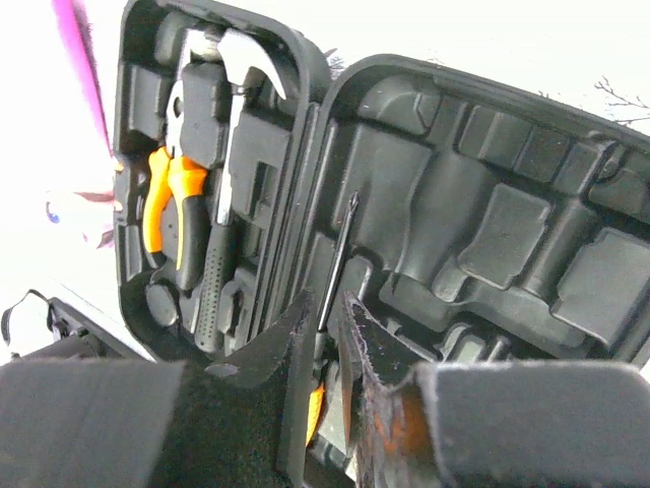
the hammer depth along approach from the jaw tips: 4.5 inches
the case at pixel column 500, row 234 depth along approach from the jaw tips: 0.8 inches
left or right from the gripper to the case: Right
L/R offset from the gripper to the hammer: 1.6 inches to the left
